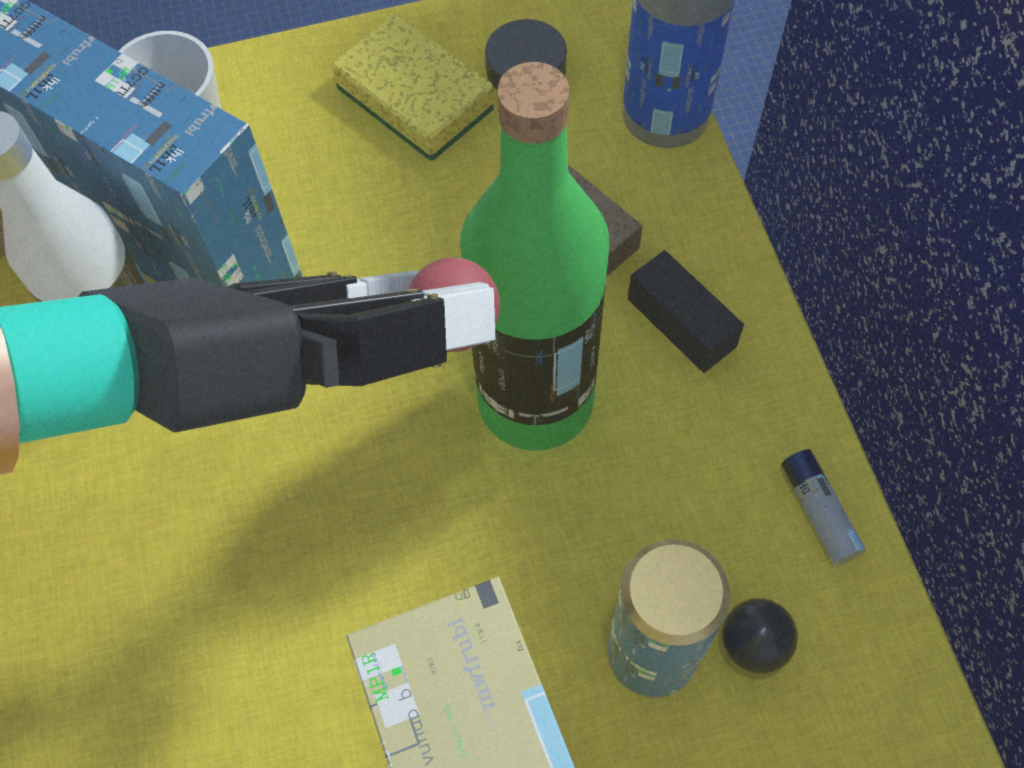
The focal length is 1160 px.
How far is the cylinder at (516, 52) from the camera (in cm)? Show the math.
Real span ~ 6.0 cm
Endpoints: (485, 59), (565, 42)
Span in the image = sqrt((565 - 485)**2 + (59 - 42)**2) = 82 px
Distance from the camera = focal length * real span / span in the image = 1160 * 6.0 / 82 = 84.9 cm
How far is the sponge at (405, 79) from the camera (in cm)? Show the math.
Real span ~ 10.7 cm
Endpoints: (358, 42), (469, 128)
Span in the image = sqrt((469 - 358)**2 + (128 - 42)**2) = 140 px
Distance from the camera = focal length * real span / span in the image = 1160 * 10.7 / 140 = 88.7 cm
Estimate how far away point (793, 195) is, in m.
1.161
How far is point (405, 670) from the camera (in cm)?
39.3
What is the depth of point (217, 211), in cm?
66.8
